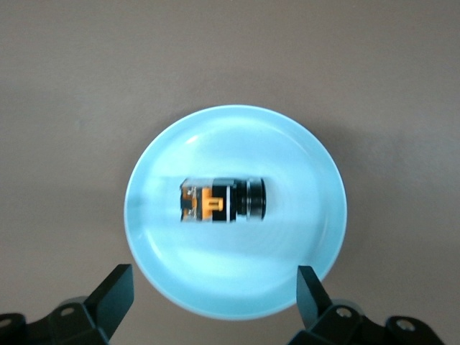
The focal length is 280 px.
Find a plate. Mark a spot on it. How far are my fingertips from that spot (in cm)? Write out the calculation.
Where the fingertips would meet: pixel (214, 280), depth ≈ 16.4 cm
Plate: pixel (302, 173), depth ≈ 23.5 cm
Forward = object depth − fingertip depth = 23.5 − 16.4 = 7.1 cm
Right of the fingertips ≈ 6.9 cm
Down from the fingertips ≈ -6.4 cm
Straight-line distance = √(forward² + right² + down²) = √(7.1² + 6.9² + (-6.4)²) = 11.8 cm
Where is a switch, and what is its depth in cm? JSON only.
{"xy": [221, 200], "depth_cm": 21.3}
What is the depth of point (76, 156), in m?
0.243
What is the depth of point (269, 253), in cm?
25.0
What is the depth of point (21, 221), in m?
0.253
